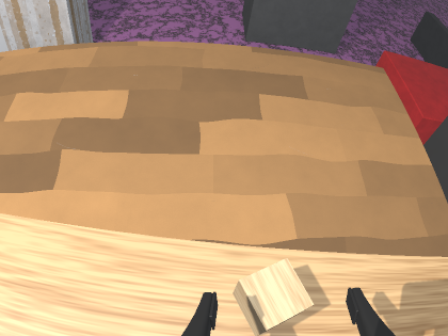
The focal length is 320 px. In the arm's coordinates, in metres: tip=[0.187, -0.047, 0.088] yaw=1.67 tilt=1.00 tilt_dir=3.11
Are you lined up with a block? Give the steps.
Block: pixel (271, 296)
Spot straight below the gripper: (266, 311)
Error right in the image ≈ 0.003 m
Error up in the image ≈ 0.010 m
Image right, in the arm's axes = (cos(yaw), sin(yaw)) = (cos(1.67), sin(1.67)) = (-0.099, 0.995)
Image up, in the arm's axes = (-sin(yaw), cos(yaw)) = (-0.995, -0.099)
Move = error right * image right + error up * image up = 0.003 * (-0.099, 0.995) + 0.010 * (-0.995, -0.099) = (-0.010, 0.002) m
New position = tip + move = (0.187, -0.047) + (-0.010, 0.002) = (0.177, -0.045) m
Distance to move = sqrt((-0.010)^2 + 0.002^2) = 0.010 m
Lined up (within 0.02 m)? 0.010 < 0.02, so yes
